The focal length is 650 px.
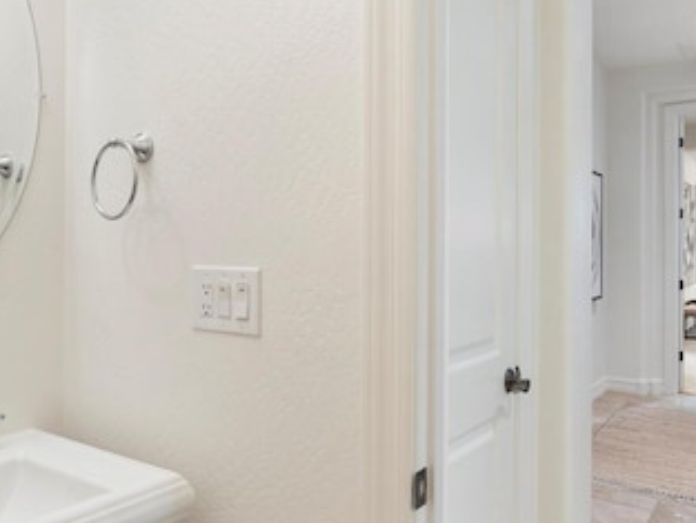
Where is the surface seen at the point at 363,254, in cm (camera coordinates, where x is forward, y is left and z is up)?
(106, -2, 1)

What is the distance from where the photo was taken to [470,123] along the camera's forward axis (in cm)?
162

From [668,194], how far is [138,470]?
5456 mm

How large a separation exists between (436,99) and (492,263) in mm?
742

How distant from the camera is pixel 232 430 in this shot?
1231 millimetres

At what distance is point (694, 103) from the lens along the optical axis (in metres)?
5.60

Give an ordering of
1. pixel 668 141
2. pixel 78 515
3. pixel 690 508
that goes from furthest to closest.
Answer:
pixel 668 141 > pixel 690 508 > pixel 78 515

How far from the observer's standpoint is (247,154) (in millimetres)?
1198

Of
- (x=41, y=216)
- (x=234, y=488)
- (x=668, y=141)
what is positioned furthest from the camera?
(x=668, y=141)

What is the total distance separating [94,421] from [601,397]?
16.0 ft

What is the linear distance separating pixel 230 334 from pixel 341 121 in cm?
45

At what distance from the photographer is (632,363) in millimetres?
5711

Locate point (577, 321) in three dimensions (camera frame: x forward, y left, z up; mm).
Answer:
(1971, -634, -169)

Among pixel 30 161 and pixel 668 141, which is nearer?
pixel 30 161

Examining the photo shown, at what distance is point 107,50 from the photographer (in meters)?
1.41

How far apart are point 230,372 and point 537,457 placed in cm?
113

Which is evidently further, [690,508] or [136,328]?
[690,508]

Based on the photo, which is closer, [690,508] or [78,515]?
[78,515]

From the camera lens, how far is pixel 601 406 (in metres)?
5.25

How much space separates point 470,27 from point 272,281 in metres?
0.86

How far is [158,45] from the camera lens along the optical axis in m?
1.32

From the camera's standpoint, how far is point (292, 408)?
1158mm

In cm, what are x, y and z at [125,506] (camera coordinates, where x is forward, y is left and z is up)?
(105, 37, -41)
